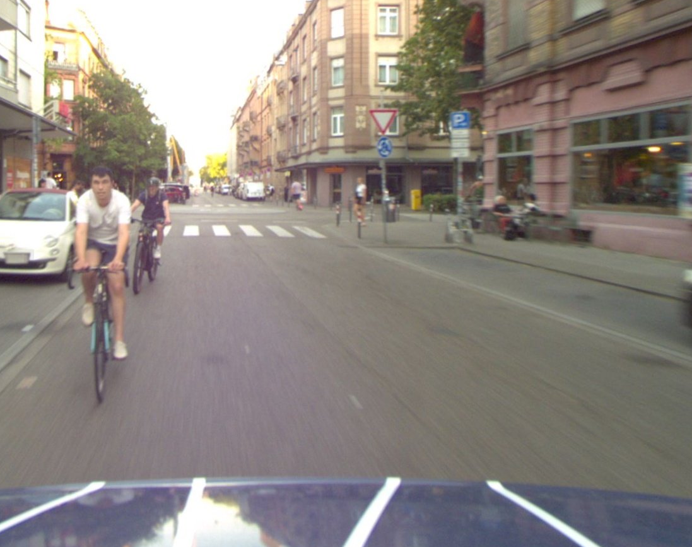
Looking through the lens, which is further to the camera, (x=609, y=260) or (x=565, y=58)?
(x=565, y=58)

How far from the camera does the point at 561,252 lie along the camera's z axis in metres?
15.0

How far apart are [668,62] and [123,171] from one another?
45308mm

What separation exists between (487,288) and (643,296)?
82.8 inches

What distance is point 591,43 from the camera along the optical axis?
1472 centimetres

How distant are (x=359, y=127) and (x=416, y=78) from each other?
36.5ft

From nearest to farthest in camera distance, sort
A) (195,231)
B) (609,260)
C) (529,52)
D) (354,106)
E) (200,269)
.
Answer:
(200,269) < (609,260) < (529,52) < (195,231) < (354,106)

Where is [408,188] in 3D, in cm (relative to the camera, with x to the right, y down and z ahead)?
(389, -609, 4197)

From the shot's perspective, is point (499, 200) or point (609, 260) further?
point (499, 200)

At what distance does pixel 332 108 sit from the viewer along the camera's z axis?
1621 inches

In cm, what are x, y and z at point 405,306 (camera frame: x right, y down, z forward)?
(71, 42, 864)

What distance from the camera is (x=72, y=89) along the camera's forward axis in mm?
45583

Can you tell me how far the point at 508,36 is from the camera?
17.9 m

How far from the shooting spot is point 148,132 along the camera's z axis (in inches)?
1645

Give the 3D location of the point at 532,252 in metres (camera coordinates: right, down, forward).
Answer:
(4.12, -0.63, 15.23)

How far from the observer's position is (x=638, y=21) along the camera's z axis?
43.5 ft

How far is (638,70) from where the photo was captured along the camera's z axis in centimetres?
1348

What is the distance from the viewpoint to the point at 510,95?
58.7 feet

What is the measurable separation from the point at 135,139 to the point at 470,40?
31.8 metres

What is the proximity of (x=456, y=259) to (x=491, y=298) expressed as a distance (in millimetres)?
4573

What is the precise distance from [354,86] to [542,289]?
32237mm

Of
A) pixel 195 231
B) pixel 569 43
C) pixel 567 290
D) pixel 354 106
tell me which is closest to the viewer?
pixel 567 290

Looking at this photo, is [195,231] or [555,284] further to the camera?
[195,231]
